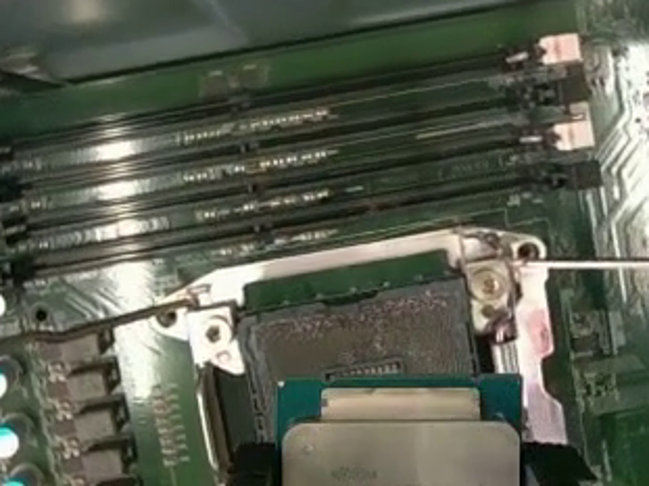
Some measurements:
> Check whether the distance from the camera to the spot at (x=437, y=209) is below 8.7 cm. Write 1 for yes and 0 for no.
0
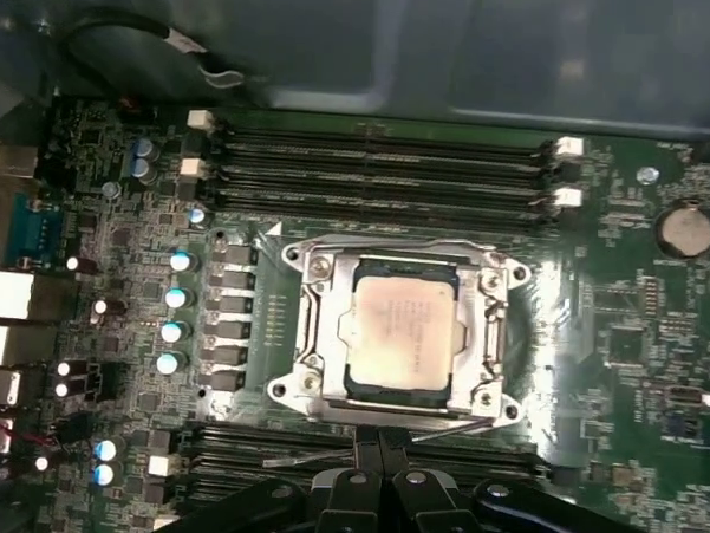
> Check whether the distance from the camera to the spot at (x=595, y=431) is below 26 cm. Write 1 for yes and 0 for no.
1
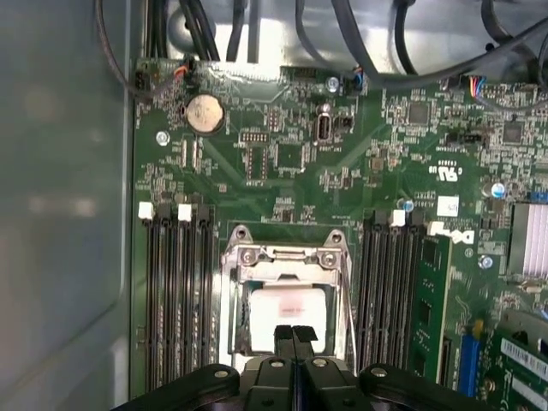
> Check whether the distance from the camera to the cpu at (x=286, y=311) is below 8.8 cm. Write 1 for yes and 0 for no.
0
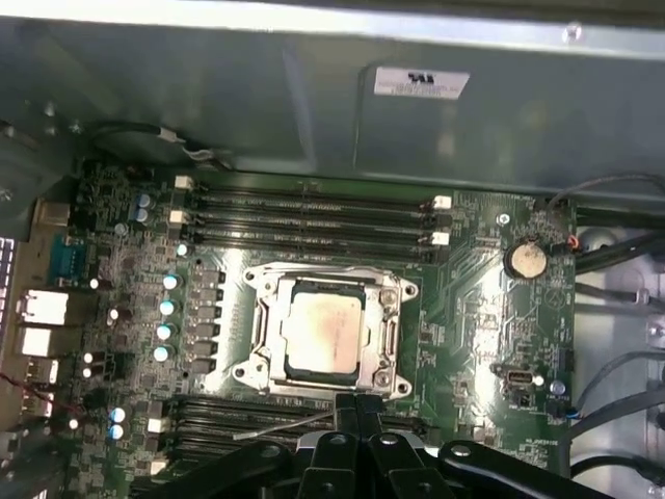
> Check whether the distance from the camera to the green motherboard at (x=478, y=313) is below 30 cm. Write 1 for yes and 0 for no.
1
